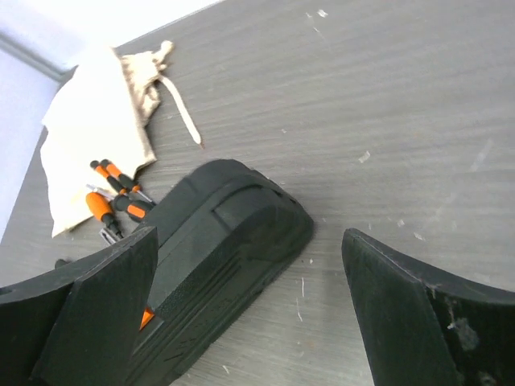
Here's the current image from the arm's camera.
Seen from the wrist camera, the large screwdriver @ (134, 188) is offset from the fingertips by 6.8 inches left.
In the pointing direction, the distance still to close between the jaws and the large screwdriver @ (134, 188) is 8.8 inches.
